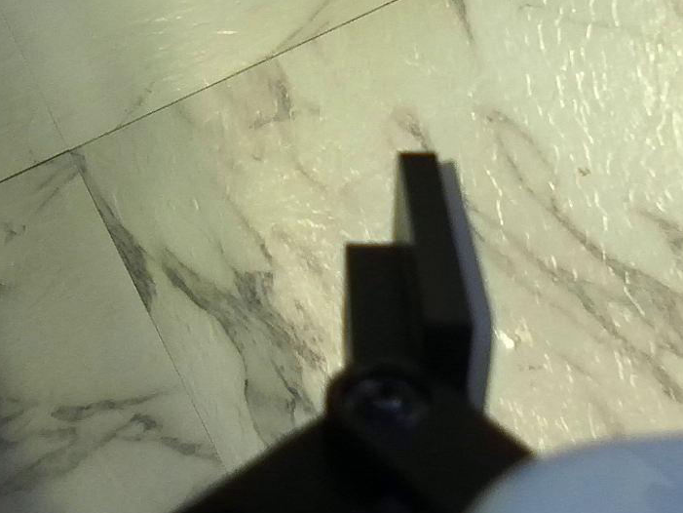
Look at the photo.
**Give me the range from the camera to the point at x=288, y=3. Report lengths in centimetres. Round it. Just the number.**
44

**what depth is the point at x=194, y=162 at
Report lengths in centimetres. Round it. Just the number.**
45

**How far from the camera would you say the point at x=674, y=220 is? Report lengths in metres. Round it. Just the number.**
0.45

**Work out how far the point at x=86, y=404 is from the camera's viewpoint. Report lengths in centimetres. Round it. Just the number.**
48

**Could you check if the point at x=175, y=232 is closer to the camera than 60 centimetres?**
yep

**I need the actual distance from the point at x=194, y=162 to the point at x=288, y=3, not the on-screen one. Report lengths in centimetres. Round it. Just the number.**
8

